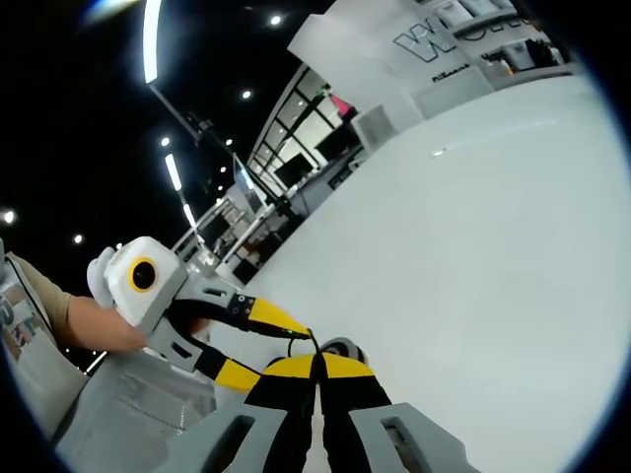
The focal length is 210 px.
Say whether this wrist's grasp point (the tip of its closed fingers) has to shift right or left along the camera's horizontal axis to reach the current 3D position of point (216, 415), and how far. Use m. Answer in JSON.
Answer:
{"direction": "left", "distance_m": 0.036}

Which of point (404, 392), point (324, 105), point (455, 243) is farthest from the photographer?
point (324, 105)

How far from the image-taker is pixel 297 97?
297.3cm

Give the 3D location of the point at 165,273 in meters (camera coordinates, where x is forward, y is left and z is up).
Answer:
(0.131, 0.119, -0.018)

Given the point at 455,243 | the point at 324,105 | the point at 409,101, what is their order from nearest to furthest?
the point at 455,243
the point at 409,101
the point at 324,105

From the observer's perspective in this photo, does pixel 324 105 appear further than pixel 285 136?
No

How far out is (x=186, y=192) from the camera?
360.3 centimetres

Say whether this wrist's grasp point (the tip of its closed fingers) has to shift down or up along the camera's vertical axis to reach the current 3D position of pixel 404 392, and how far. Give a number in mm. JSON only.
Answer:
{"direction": "down", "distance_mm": 26}

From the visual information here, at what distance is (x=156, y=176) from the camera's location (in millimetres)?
2471

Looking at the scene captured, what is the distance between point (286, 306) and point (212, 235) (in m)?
3.561

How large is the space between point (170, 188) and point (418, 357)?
13.887ft

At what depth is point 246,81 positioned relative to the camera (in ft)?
7.403

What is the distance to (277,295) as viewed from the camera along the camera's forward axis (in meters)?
0.367

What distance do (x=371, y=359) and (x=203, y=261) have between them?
16.525 feet

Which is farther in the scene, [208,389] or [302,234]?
[302,234]

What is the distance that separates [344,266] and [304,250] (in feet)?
0.644

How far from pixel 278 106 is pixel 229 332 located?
401.5cm

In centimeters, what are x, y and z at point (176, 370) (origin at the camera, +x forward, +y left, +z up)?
(25.5, 24.3, -20.5)

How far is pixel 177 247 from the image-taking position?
14.140ft

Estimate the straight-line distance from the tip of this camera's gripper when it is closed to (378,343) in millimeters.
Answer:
49

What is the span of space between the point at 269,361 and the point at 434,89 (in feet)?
4.113

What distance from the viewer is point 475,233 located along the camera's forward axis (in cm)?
15.1

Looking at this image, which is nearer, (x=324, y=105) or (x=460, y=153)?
(x=460, y=153)

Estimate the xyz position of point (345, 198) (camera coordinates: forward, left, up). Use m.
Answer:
(0.572, -0.078, 0.148)

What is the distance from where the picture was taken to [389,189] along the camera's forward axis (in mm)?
388

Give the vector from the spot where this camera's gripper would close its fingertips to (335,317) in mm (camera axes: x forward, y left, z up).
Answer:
(83, -15, -8)

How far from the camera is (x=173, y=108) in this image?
0.382 metres
